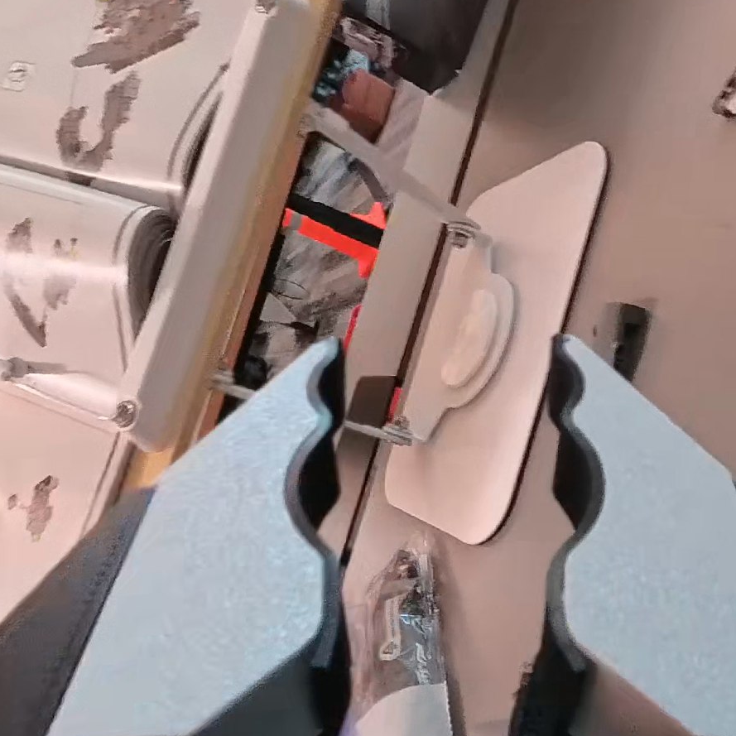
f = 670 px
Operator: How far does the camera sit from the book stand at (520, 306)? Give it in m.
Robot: roughly 0.372 m
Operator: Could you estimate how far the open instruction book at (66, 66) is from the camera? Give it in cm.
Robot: roughly 35.6 cm
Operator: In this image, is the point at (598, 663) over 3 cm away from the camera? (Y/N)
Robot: Y
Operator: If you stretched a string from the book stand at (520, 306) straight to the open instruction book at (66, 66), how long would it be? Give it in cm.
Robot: roughly 25.6 cm
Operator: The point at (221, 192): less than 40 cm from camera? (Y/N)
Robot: Y
